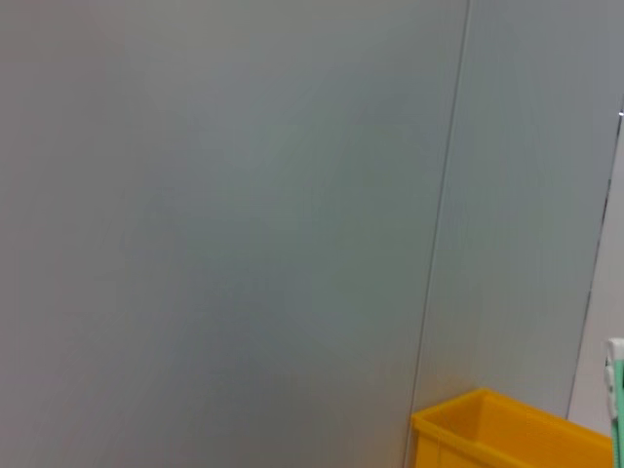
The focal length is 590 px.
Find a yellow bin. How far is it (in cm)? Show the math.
Location: (480, 429)
Endpoints: (414, 428), (583, 428)
Size in pixels = 583 − 414 = 169 px
True size ≈ 17.7 cm
Distance = focal length × true size ÷ size in pixels = 590 × 17.7 ÷ 169 = 61.8 cm
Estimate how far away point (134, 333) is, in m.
0.37
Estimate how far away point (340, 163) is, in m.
0.46
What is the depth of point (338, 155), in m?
0.46
